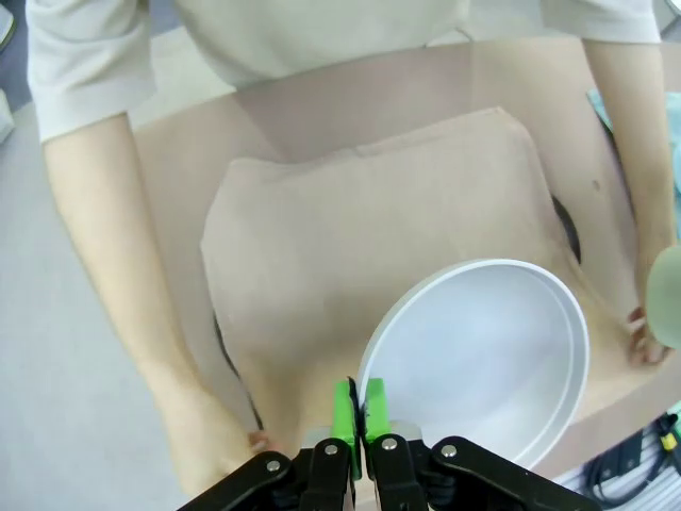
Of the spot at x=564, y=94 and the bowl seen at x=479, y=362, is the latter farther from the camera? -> no
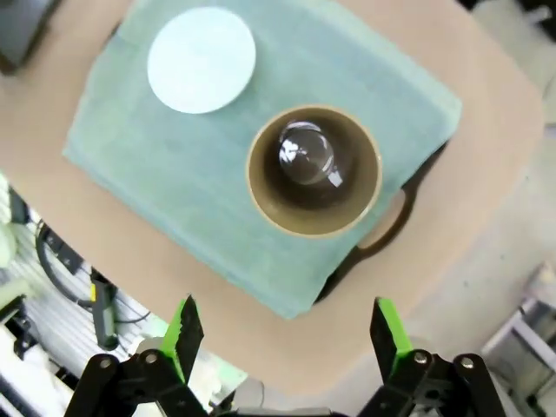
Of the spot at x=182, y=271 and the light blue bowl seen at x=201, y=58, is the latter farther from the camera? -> no
